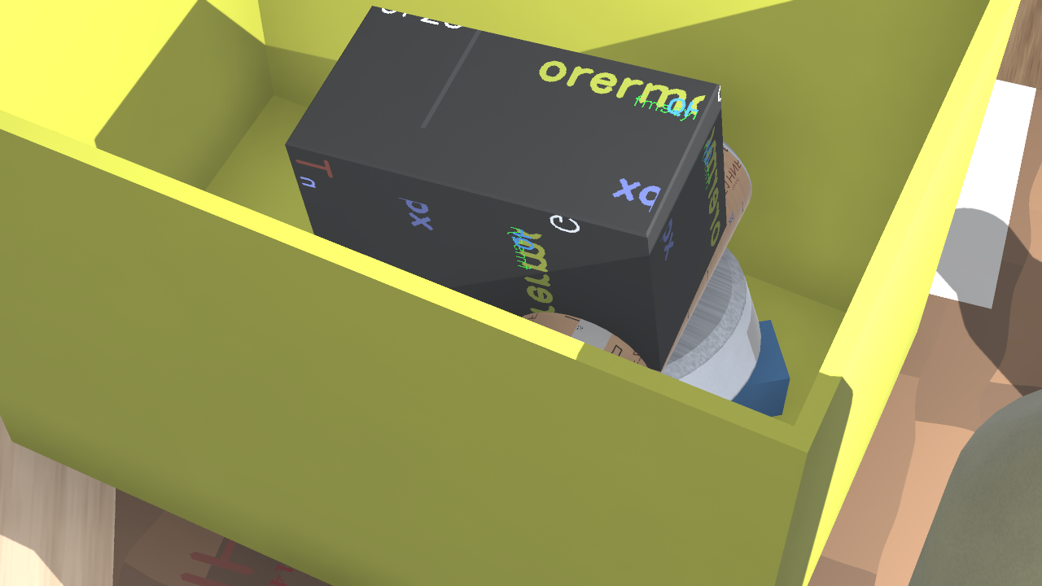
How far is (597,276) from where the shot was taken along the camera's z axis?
60.6cm

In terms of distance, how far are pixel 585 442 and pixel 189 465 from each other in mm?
199

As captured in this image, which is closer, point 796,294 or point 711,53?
point 711,53

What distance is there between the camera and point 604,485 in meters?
0.55

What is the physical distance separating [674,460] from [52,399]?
27.0 centimetres

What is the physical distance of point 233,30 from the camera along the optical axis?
0.77 m

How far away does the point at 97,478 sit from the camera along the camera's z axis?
2.384 feet

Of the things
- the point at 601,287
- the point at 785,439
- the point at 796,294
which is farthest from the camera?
the point at 796,294

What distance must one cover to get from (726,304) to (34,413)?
0.26 metres

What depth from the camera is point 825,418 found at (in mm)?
493

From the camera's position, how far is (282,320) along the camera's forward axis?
55.5 cm

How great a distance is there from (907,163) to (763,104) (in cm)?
5.6

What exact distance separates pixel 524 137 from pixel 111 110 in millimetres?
180

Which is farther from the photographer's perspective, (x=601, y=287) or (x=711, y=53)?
(x=711, y=53)

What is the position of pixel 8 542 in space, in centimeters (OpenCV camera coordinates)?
(-19.2, 9.4, 71.2)

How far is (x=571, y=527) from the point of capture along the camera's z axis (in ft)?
1.89

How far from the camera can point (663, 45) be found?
69.0 cm

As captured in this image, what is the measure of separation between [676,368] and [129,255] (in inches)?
8.11

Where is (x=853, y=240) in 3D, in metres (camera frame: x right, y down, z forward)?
(0.127, -0.020, 0.728)

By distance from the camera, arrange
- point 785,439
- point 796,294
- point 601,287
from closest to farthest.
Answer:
point 785,439 < point 601,287 < point 796,294

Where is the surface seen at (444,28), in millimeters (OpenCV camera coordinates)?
(-26, -89, 641)

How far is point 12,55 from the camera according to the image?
0.63 meters
